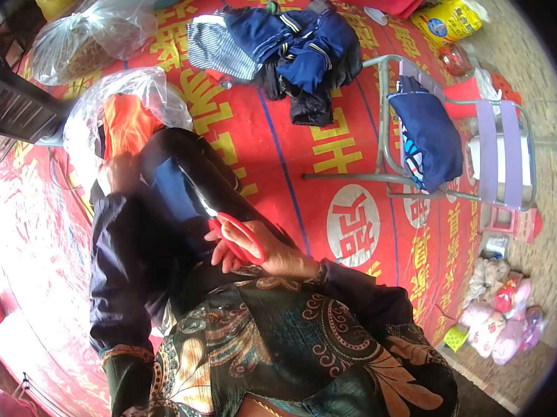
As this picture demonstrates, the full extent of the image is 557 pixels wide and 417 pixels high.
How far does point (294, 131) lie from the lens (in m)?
0.84

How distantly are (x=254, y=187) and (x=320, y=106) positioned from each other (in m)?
0.41

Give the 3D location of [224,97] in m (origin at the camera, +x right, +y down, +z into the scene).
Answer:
(-0.211, -0.449, 0.757)

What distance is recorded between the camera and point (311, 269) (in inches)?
12.65

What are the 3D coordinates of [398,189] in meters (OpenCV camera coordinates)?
(0.664, -0.105, 1.040)

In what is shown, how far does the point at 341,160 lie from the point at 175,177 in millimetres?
794

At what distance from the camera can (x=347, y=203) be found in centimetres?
95.7

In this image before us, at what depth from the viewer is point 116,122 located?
514 mm

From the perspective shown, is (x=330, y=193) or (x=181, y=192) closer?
(x=181, y=192)

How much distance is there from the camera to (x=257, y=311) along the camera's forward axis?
234 millimetres

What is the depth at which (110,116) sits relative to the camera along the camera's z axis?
1.642 feet

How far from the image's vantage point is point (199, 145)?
1.234 ft

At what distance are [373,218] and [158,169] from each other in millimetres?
994

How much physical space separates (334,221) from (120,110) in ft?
3.20

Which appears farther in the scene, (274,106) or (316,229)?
(316,229)

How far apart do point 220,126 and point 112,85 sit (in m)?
0.46

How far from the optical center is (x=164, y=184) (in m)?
0.29

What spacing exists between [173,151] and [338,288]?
34.0cm

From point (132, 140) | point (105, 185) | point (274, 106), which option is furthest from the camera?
point (274, 106)

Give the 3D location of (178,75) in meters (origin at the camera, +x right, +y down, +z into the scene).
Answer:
(-0.399, -0.554, 0.681)

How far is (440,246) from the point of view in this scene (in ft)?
4.38

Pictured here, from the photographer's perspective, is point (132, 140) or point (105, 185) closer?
point (105, 185)

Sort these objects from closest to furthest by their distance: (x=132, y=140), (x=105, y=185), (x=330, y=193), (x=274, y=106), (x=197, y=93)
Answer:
(x=105, y=185), (x=132, y=140), (x=197, y=93), (x=274, y=106), (x=330, y=193)
